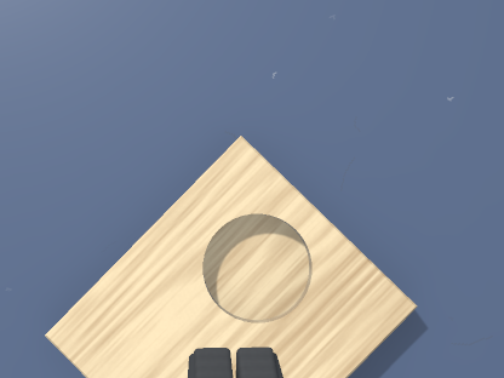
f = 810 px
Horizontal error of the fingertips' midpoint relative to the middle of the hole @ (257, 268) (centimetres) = 1.9
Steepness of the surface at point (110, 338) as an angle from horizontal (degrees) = 0
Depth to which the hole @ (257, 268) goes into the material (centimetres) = 0.6
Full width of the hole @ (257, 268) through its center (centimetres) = 2.8
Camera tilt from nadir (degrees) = 3
